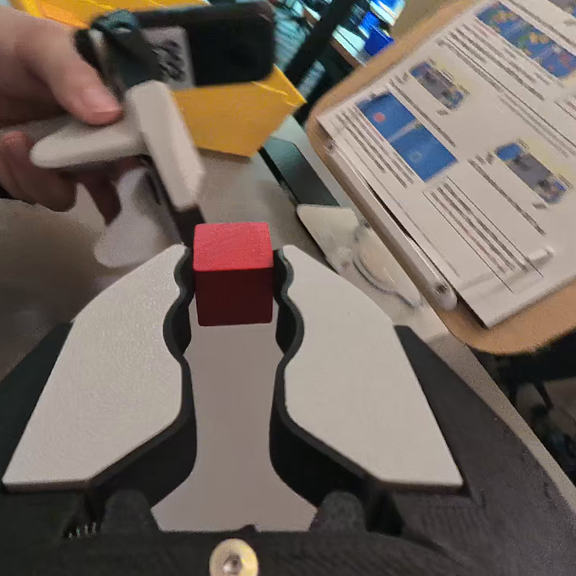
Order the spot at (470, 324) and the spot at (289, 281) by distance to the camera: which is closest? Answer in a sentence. The spot at (289, 281) sits closer.
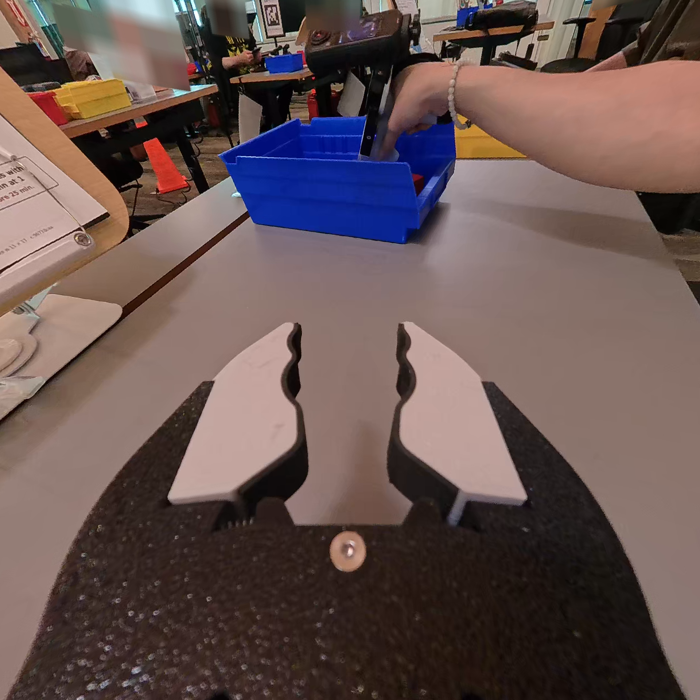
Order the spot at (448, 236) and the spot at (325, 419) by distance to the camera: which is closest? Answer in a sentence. The spot at (325, 419) sits closer.
